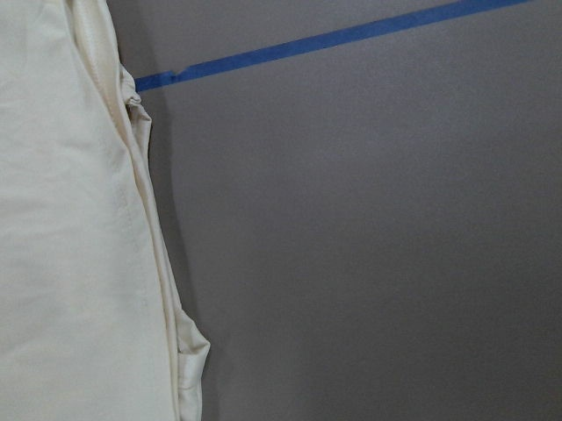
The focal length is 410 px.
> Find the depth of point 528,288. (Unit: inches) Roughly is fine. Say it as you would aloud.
Eight inches.
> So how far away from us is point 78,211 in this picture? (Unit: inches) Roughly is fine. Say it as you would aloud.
Ten inches.
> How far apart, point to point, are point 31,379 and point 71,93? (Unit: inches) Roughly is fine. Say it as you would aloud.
Seven inches.
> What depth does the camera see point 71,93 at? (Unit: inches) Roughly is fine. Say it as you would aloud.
Eleven inches.
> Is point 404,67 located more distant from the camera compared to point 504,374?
Yes.
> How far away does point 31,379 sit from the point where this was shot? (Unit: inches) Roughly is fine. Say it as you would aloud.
Ten inches.
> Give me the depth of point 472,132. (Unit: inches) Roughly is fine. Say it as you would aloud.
Nine inches.
